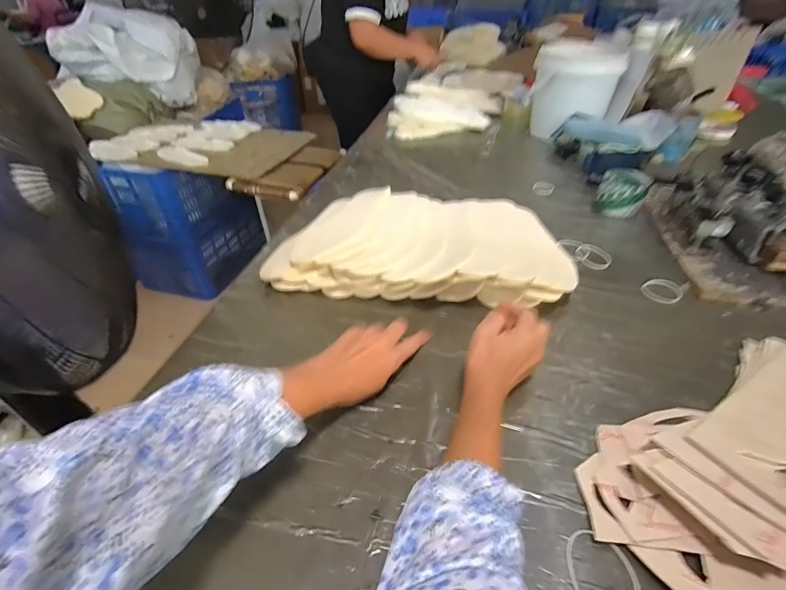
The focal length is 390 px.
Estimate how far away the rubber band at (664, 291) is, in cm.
55.9
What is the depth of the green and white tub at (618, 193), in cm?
73.7
